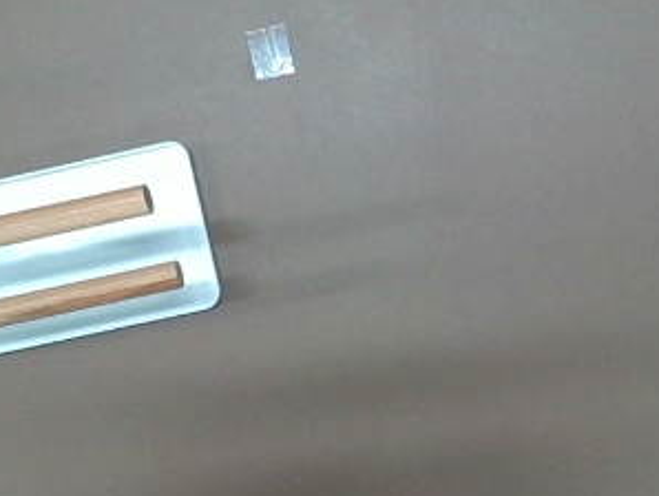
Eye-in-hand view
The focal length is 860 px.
| estimated depth of the tape scrap at (273,54) | 53 centimeters. |
| estimated depth of the small white tray at (193,202) | 53 centimeters. |
| estimated depth of the spot at (454,116) | 53 centimeters. |
| estimated depth of the spot at (253,415) | 55 centimeters. |
